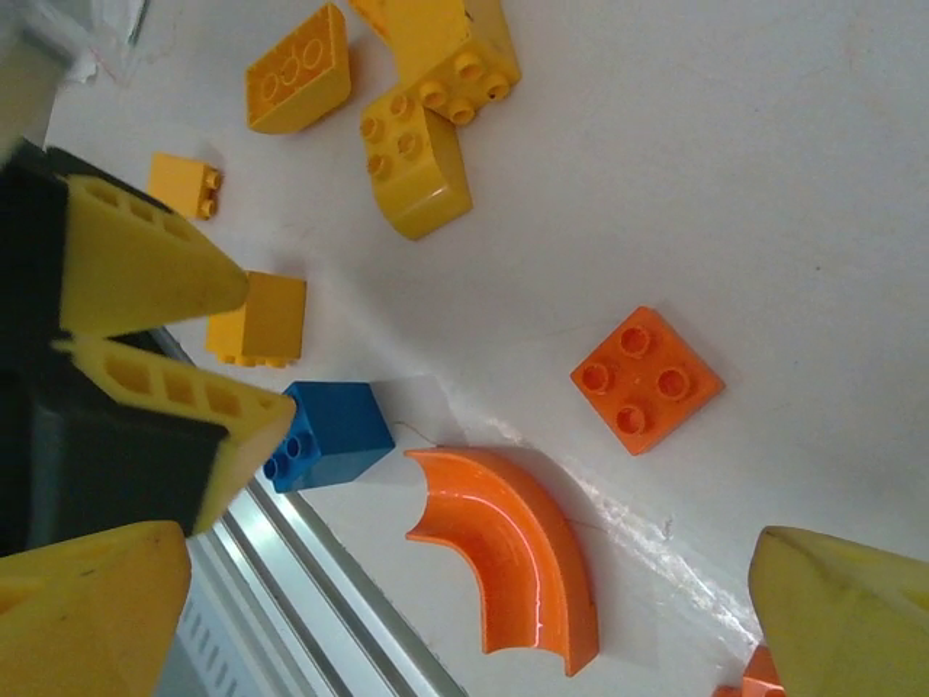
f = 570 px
Using column numbers that increase to the right, is the column of the orange brick at (643, 378) the bigger number compared with the orange arch at (488, 511)? -> yes
If the wrist rolled 180 degrees so the camera is upside down, would the bigger blue lego at (340, 434) show up to the left or right of the orange brick at (643, 378)? -> right
Would pushing the bigger blue lego at (340, 434) toward the gripper mean moving it leftward in the camera's view? -> no
